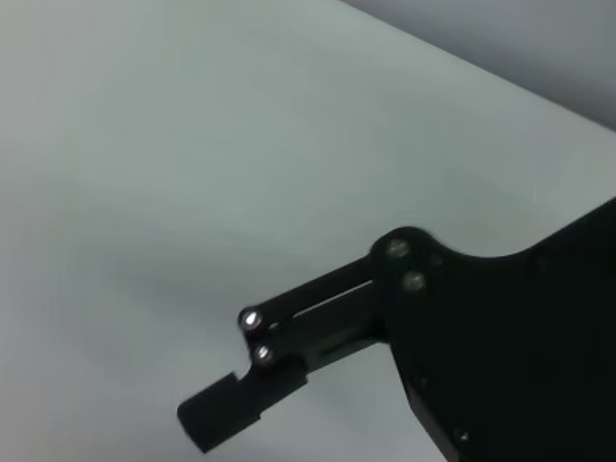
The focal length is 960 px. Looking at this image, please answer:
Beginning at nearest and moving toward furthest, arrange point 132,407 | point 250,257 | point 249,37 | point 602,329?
point 602,329
point 132,407
point 250,257
point 249,37

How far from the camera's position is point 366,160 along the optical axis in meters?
0.464

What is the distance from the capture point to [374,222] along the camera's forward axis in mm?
438

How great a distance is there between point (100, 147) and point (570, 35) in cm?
26.3

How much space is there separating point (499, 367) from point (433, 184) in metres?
0.274

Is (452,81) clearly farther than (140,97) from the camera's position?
Yes

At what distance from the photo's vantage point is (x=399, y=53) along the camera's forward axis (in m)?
0.527

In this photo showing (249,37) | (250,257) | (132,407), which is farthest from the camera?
(249,37)

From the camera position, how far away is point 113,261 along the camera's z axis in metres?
0.380

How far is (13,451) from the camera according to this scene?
320mm

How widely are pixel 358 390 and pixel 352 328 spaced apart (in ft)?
0.516

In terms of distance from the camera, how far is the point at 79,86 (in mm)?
437

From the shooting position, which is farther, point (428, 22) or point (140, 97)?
point (428, 22)

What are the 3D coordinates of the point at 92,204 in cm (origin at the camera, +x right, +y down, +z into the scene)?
(-8.9, -1.1, 39.5)

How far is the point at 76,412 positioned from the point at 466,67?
11.91 inches

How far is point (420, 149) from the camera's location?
0.480 m

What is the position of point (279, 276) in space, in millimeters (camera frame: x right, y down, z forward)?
(-12, 19, 402)

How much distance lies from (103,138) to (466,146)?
0.184 m

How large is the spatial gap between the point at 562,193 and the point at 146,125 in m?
0.208

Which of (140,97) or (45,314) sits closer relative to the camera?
(45,314)

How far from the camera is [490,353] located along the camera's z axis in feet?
0.656

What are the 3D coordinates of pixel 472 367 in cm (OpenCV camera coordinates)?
(3.3, 2.7, 19.9)

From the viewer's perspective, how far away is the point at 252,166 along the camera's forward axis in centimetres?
43.8
